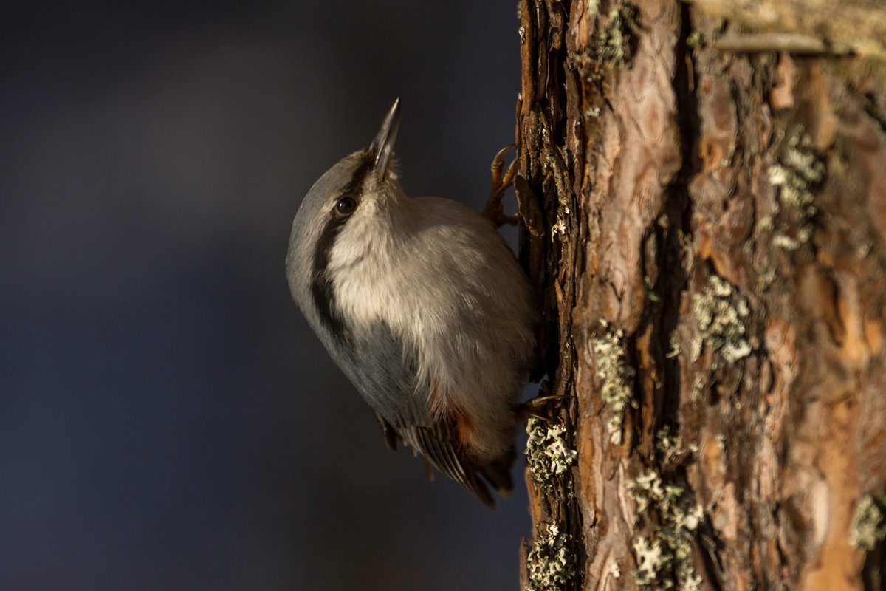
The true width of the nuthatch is 5.2 cm.
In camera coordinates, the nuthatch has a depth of 21.7 cm.
